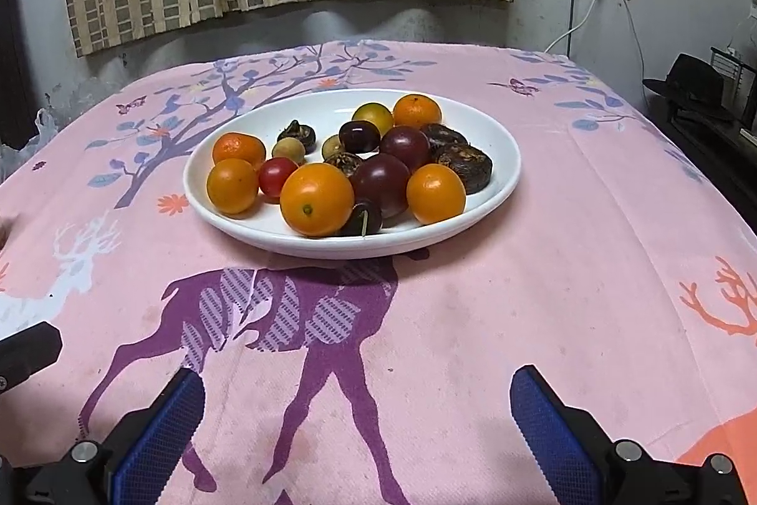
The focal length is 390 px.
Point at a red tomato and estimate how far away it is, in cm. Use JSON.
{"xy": [274, 171], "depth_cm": 25.7}
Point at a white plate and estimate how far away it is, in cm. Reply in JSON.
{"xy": [305, 107], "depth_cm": 36.9}
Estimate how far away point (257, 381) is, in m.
0.173
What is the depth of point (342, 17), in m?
0.959
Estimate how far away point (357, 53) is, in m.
0.565
